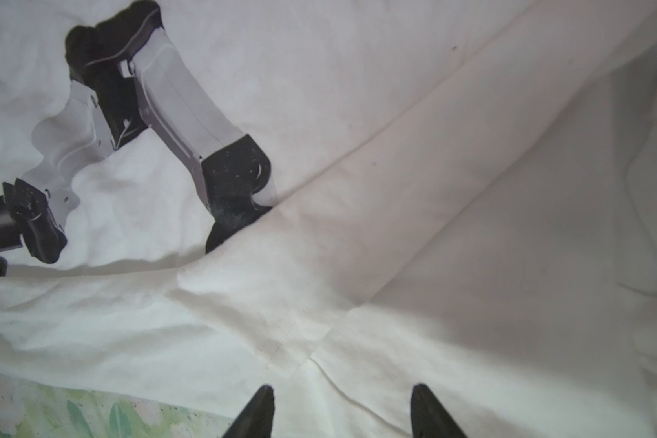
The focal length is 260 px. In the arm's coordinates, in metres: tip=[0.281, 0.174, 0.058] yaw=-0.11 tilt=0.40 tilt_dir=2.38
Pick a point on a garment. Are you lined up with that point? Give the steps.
Garment: at (429, 262)
Where the gripper would land: (368, 332)
Gap right in the image ~ 0.027 m
Gap up in the image ~ 0.037 m
Image right, in the arm's axes = (cos(yaw), sin(yaw)) = (cos(-0.11), sin(-0.11)) = (0.994, -0.110)
Image up, in the arm's axes = (-sin(yaw), cos(yaw)) = (0.110, 0.994)
Move = gap right * image right + gap up * image up = 0.027 * (0.994, -0.110) + 0.037 * (0.110, 0.994) = (0.031, 0.034) m
Target = tip + move = (0.281, 0.174) + (0.031, 0.034) = (0.312, 0.208) m
Length of the move = sqrt(0.031**2 + 0.034**2) = 0.046 m
Lined up (within 0.02 m)? 0.046 >= 0.02, so no
